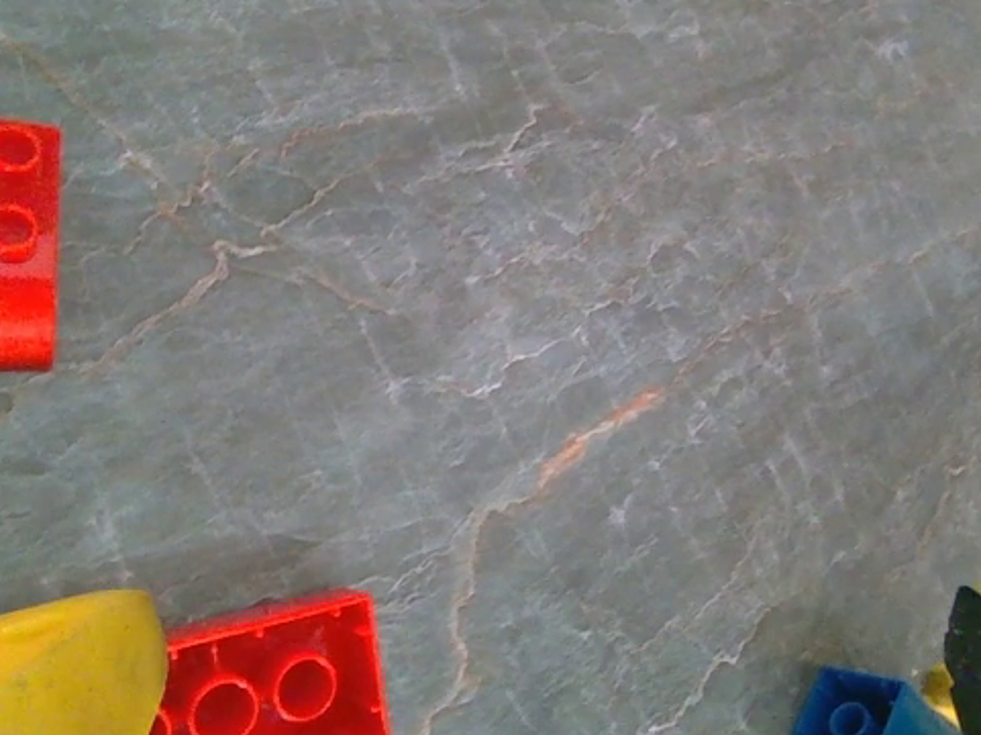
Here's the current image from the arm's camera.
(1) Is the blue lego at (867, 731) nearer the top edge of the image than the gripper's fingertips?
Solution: No.
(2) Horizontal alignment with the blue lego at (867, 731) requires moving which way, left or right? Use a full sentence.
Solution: From the hand's current position, the blue lego at (867, 731) is to the right.
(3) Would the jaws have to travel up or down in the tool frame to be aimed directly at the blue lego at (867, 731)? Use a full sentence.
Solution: For pointing at the blue lego at (867, 731), the required vertical shift in the end effector's frame is down.
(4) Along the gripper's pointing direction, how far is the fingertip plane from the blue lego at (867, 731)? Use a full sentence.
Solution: Only counting the approach direction, the blue lego at (867, 731) is forward of the fingertip plane by 9.9 centimeters.
